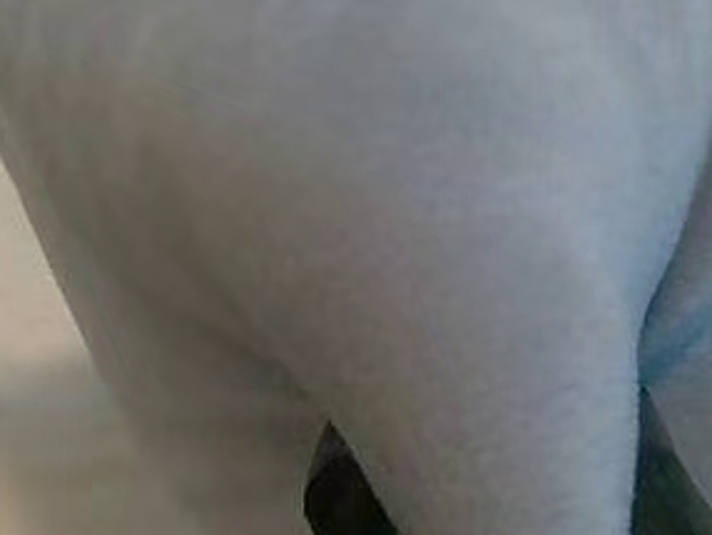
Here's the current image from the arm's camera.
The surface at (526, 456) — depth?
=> About 59 mm
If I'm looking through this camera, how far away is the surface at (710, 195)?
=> About 91 mm
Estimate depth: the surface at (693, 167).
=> About 93 mm
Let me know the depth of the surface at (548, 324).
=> About 62 mm
